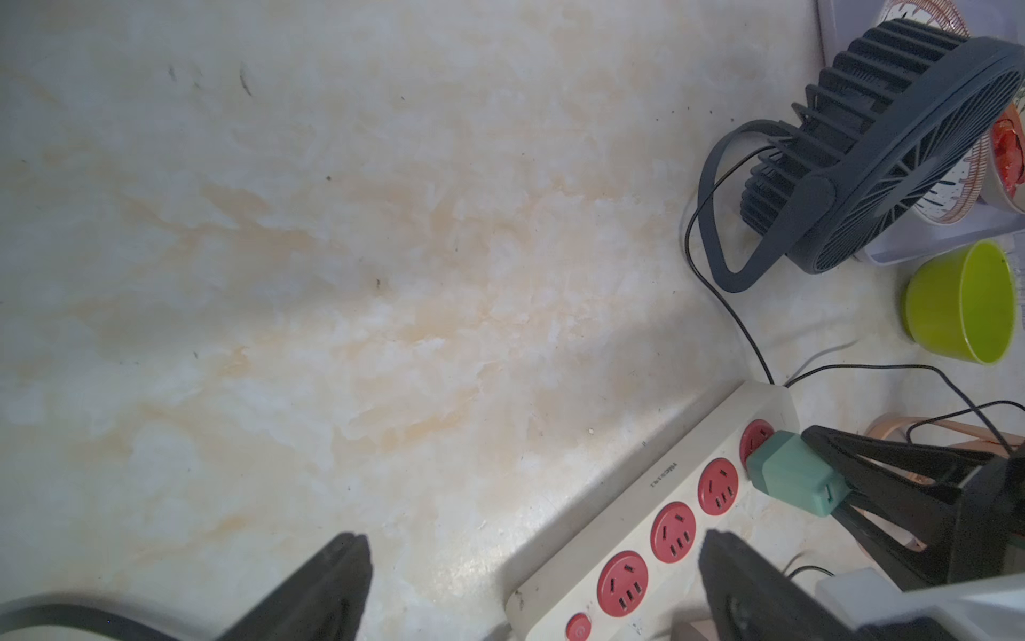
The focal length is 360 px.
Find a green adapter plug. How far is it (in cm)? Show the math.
Pixel: (793, 471)
Endpoints: (776, 498), (818, 455)
Apparent span = √((818 - 776)² + (498 - 455)²) = 60 px
Real span ≈ 3.6 cm
Depth = focal length × real span / apparent span = 360 × 3.6 / 60 = 21.6 cm
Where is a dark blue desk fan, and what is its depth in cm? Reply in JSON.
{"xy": [865, 161], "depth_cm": 18.4}
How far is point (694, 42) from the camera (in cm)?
27.4
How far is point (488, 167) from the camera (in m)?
0.22
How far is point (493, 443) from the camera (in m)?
0.21
